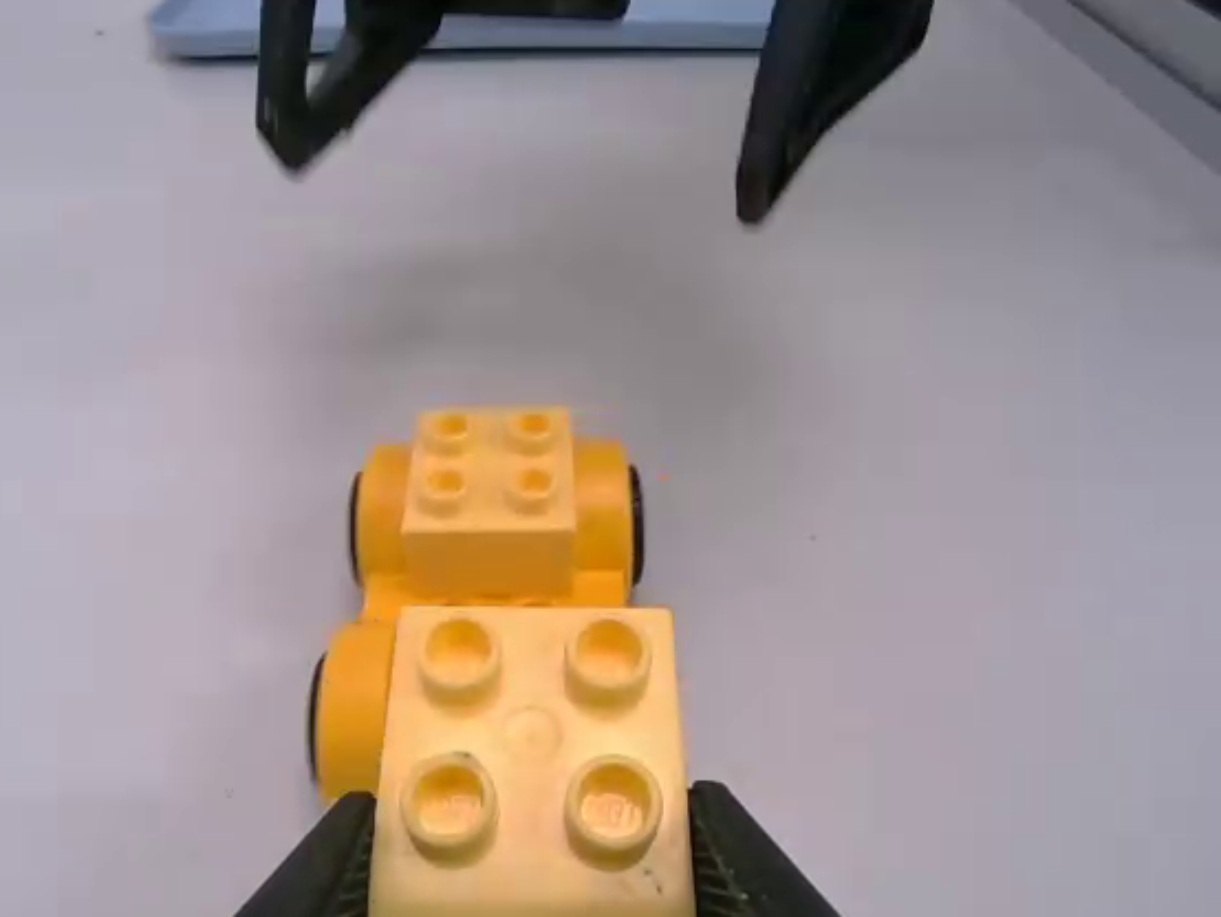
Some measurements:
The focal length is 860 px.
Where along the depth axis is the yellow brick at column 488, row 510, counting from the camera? 160 mm.
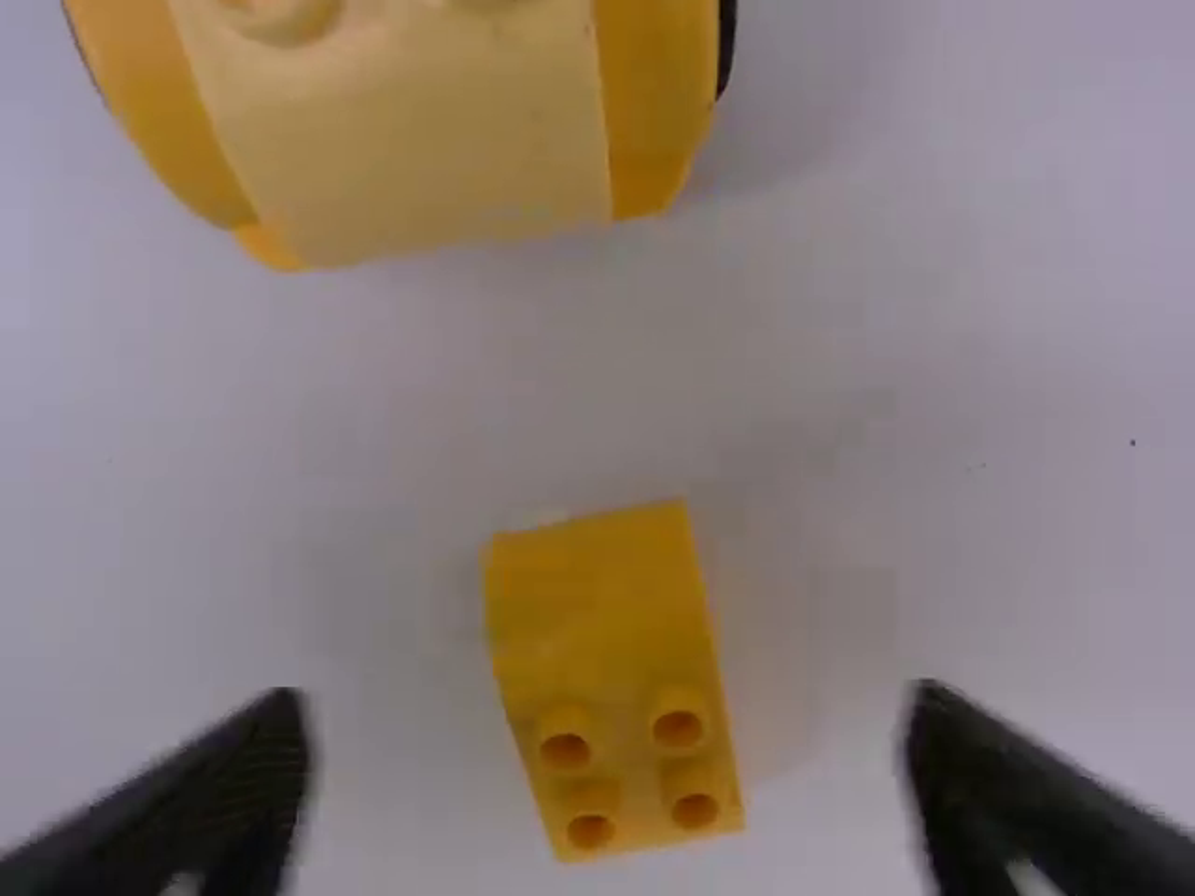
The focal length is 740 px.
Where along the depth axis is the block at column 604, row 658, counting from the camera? 97 mm.
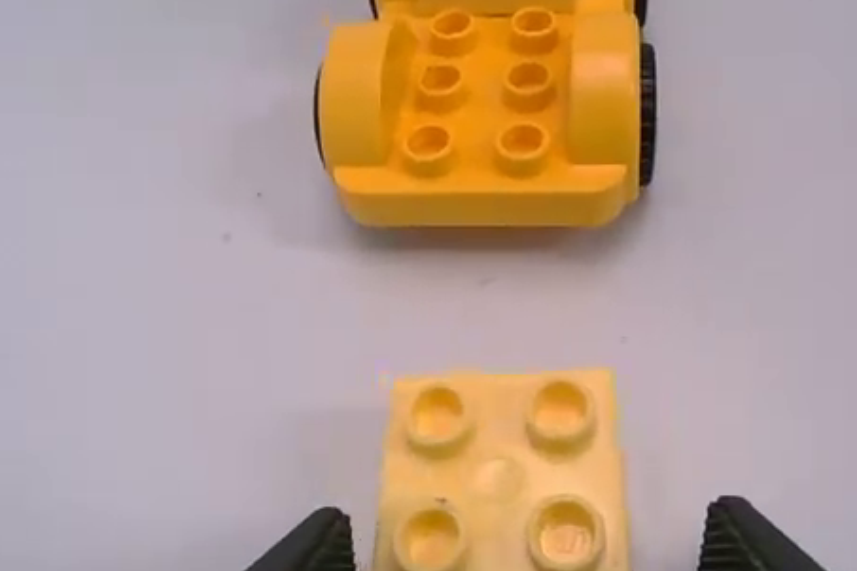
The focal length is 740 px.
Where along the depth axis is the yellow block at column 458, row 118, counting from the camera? 134 mm.
